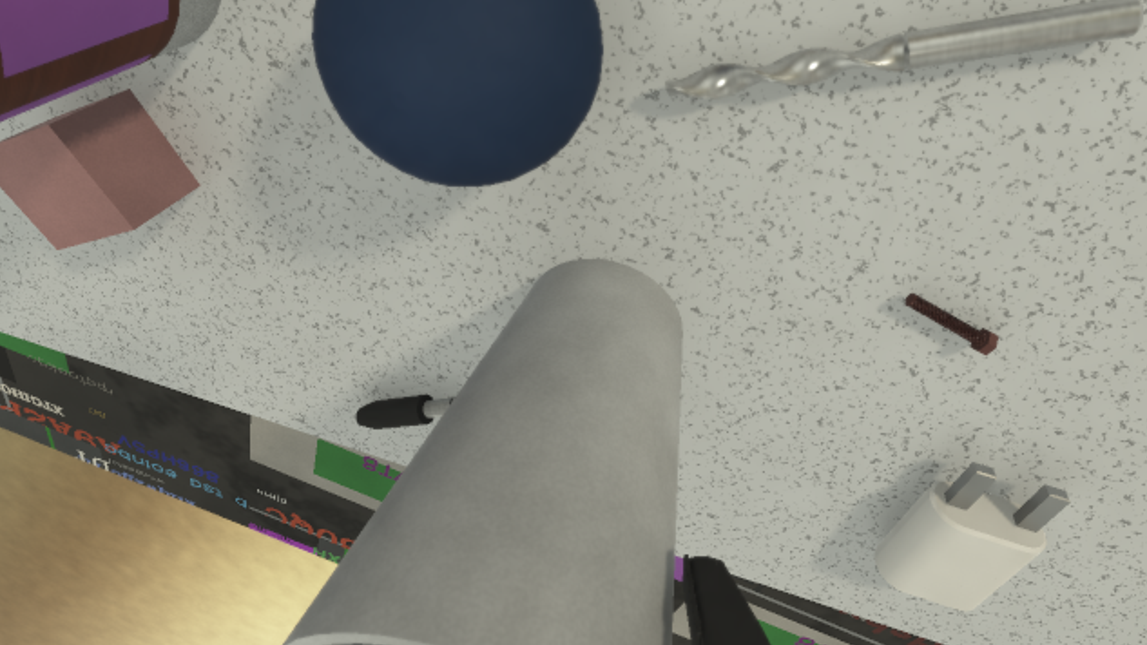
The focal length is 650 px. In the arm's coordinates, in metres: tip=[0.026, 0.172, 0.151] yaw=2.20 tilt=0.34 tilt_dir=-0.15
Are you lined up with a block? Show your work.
Block: at (89, 171)
Going straight down, the gripper lands at: (657, 313)
Gap right in the picture ≈ -0.157 m
Gap up in the picture ≈ 0.040 m
Picture right, in the arm's axes = (cos(yaw), sin(yaw)) = (cos(2.20), sin(2.20)) = (-0.589, 0.808)
Picture up, in the arm's axes = (-sin(yaw), cos(yaw)) = (-0.808, -0.589)
Move = gap right × picture right + gap up × picture up = -0.157 × (-0.589, 0.808) + 0.040 × (-0.808, -0.589) = (0.060, -0.150) m
Goal = tip + move = (0.026, 0.172) + (0.060, -0.150) = (0.086, 0.022) m
Distance to move = √(0.060² + (-0.150)²) = 0.162 m
Lined up (within 0.02 m)? 0.162 ≥ 0.02, so no
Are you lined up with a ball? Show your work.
Ball: at (457, 38)
Going straight down, the gripper lands at: (657, 313)
Gap right in the picture ≈ -0.030 m
Gap up in the picture ≈ 0.093 m
Picture right, in the arm's axes = (cos(yaw), sin(yaw)) = (cos(2.20), sin(2.20)) = (-0.589, 0.808)
Picture up, in the arm's axes = (-sin(yaw), cos(yaw)) = (-0.808, -0.589)
Move = gap right × picture right + gap up × picture up = -0.030 × (-0.589, 0.808) + 0.093 × (-0.808, -0.589) = (-0.057, -0.079) m
Goal = tip + move = (0.026, 0.172) + (-0.057, -0.079) = (-0.031, 0.093) m
Distance to move = √((-0.057)² + (-0.079)²) = 0.097 m
Lined up (within 0.02 m)? 0.097 ≥ 0.02, so no
